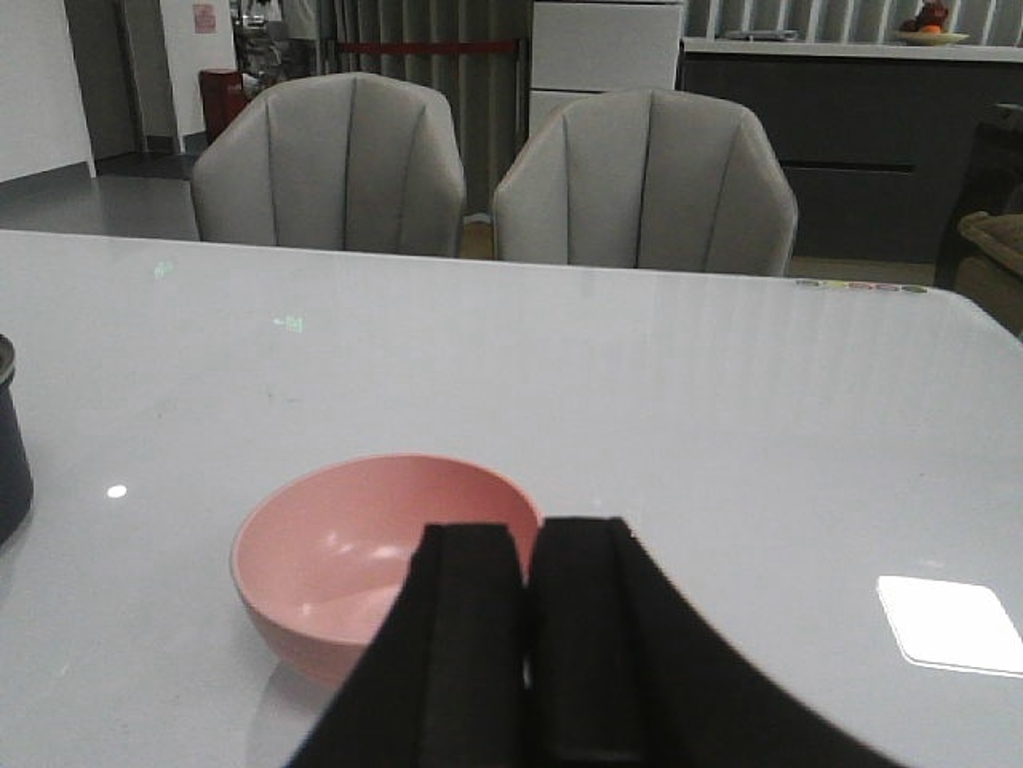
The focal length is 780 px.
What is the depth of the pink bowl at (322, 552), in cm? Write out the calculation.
True size ~ 13.0 cm
Opposite edges: (252, 620), (494, 474)
Size in pixels = sqrt((494 - 252)**2 + (620 - 474)**2) = 283 px
Depth = focal length * true size / size in pixels = 780 * 13.0 / 283 = 35.8 cm
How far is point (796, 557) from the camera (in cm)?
43.1
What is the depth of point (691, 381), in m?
0.63
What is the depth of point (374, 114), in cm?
139.2
